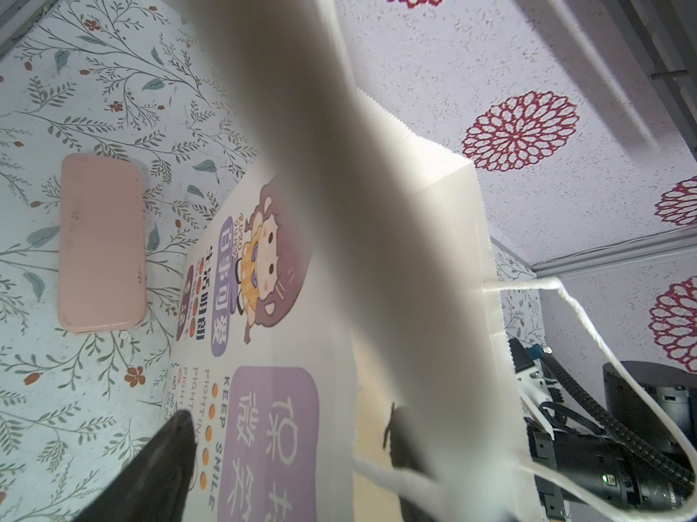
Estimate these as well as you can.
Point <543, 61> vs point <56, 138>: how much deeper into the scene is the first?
23.4 cm
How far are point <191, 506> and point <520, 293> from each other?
85.3 cm
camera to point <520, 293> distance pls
83.1 cm
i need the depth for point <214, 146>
37.5 cm
